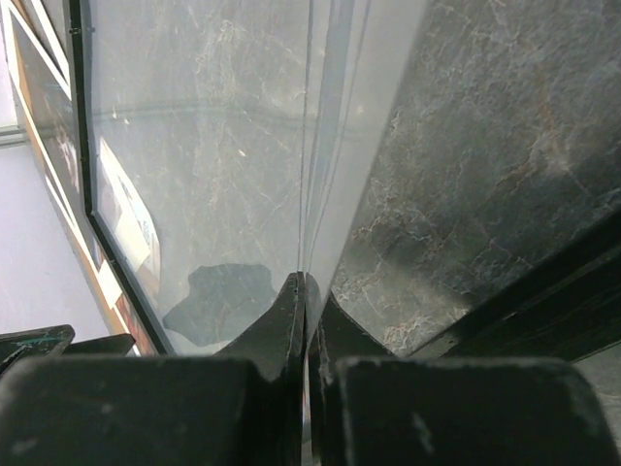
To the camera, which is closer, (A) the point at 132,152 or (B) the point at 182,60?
(B) the point at 182,60

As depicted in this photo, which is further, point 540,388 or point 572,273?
point 572,273

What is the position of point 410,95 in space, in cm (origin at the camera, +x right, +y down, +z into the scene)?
(2.9, -3.9, 11.9)

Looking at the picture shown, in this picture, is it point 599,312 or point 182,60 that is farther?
point 182,60

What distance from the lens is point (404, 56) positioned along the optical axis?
0.12 meters

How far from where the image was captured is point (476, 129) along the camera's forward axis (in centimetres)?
10.8

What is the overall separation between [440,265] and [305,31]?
0.296 ft

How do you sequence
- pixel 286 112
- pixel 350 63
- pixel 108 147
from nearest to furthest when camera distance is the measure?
pixel 350 63 → pixel 286 112 → pixel 108 147

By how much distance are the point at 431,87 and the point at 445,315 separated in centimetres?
7.0

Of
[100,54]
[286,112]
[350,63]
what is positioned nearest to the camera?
[350,63]

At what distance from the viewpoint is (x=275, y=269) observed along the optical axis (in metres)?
0.21

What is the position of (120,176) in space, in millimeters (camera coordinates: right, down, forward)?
(-164, -49, 362)

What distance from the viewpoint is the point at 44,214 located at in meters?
0.80

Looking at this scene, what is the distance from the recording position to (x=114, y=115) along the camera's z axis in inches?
12.88

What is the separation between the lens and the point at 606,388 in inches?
4.00

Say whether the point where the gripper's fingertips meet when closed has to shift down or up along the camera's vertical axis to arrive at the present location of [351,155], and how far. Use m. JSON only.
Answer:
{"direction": "up", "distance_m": 0.043}

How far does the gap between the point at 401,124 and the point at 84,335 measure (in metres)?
0.79

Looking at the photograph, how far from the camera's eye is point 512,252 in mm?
110

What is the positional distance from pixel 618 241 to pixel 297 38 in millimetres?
115

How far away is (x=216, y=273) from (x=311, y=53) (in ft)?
0.53

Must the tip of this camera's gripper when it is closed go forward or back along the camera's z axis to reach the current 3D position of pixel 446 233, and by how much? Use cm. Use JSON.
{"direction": "back", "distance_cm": 2.5}

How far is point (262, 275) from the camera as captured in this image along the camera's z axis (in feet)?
0.72

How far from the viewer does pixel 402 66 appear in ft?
0.38

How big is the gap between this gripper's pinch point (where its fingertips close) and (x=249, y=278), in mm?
90

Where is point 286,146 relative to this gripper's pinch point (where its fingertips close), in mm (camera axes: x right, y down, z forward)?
(-8, -52, 21)

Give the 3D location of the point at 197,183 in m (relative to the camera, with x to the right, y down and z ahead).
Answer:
(-0.066, -0.029, 0.247)
